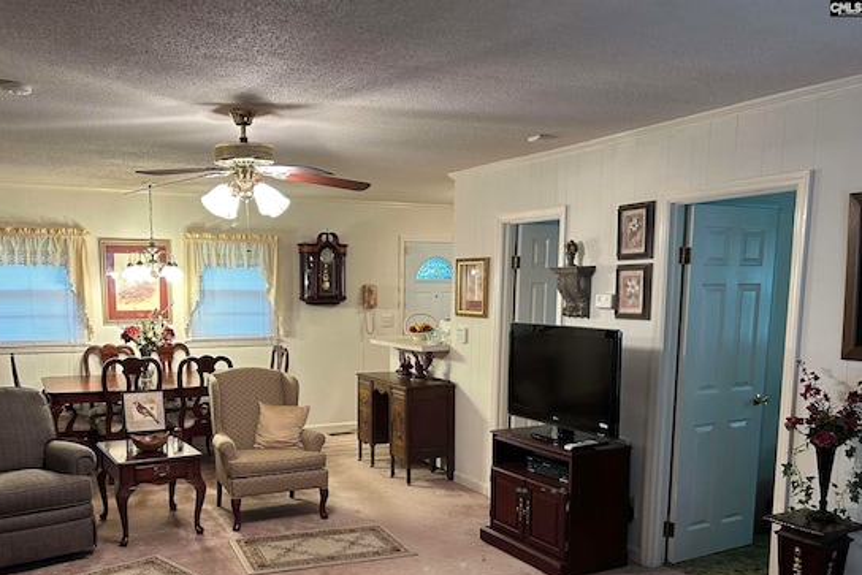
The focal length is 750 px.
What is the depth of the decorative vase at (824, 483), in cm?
322.1
